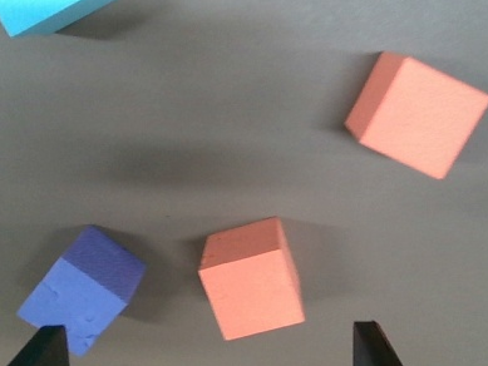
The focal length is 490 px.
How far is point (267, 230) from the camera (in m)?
0.366
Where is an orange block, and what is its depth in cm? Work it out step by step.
Pixel: (414, 113)
Endpoints: (395, 159), (437, 71)
Apparent size = √((437 - 395)² + (159 - 71)²) = 98 px
Real size ≈ 5.9 cm
Depth = focal length × real size / apparent size = 490 × 5.9 / 98 = 29.5 cm
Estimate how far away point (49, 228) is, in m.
0.400
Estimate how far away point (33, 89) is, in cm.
36.9
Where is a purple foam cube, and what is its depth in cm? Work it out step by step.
Pixel: (92, 282)
Endpoints: (53, 267), (116, 316)
Apparent size = √((116 - 53)² + (316 - 267)²) = 80 px
Real size ≈ 5.8 cm
Depth = focal length × real size / apparent size = 490 × 5.8 / 80 = 35.5 cm
